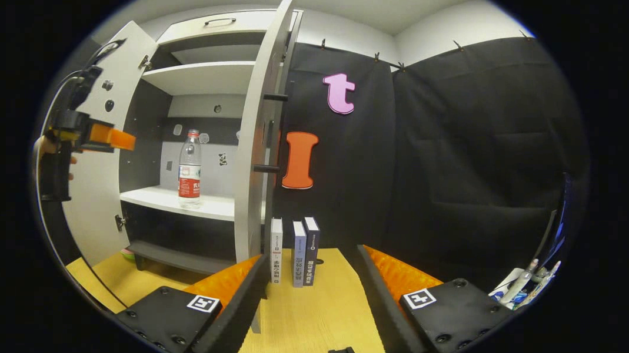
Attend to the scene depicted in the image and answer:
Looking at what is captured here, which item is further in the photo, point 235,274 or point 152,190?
point 152,190

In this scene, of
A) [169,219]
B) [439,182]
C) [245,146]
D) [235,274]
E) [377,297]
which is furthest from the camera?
[439,182]

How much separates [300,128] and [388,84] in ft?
2.111

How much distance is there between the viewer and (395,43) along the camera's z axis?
1.334 m

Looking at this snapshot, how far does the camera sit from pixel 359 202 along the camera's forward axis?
931mm

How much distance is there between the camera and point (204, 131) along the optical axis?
628 millimetres

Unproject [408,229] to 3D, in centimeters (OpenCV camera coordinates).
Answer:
(49.3, 31.9, 86.3)

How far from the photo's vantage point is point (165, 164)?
59.3 cm

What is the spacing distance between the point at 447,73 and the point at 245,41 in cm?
95.6

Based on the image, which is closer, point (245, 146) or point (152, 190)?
point (245, 146)

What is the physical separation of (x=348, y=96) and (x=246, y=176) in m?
0.914

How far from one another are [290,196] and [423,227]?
68.4 cm

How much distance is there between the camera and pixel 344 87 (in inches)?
35.27

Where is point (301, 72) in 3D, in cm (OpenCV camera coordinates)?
(-6.4, -62.7, 85.3)

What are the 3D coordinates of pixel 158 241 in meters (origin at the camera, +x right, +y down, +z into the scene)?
(-0.559, 0.270, 0.463)

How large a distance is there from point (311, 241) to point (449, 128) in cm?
83.3

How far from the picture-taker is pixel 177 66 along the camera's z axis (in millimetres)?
347

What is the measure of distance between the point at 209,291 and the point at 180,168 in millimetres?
401

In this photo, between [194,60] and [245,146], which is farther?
[194,60]

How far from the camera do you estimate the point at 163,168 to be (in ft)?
1.942

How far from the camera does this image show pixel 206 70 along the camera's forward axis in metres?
0.403

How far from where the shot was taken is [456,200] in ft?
2.191

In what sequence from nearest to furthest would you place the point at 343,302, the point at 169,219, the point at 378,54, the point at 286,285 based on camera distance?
the point at 343,302 < the point at 286,285 < the point at 169,219 < the point at 378,54
